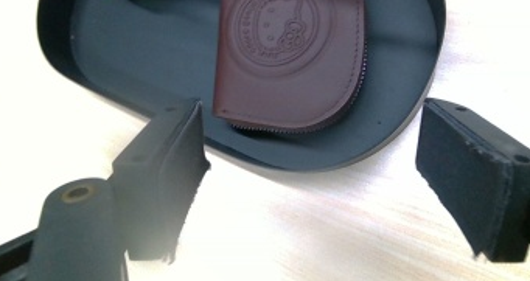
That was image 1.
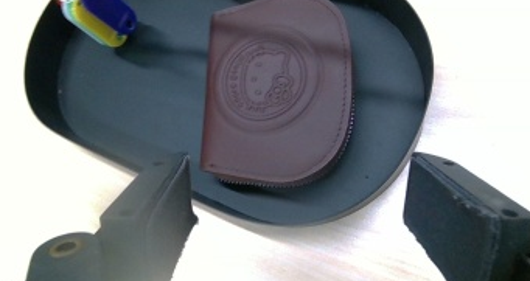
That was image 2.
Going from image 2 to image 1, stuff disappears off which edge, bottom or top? Top.
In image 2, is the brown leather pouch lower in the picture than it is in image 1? Yes.
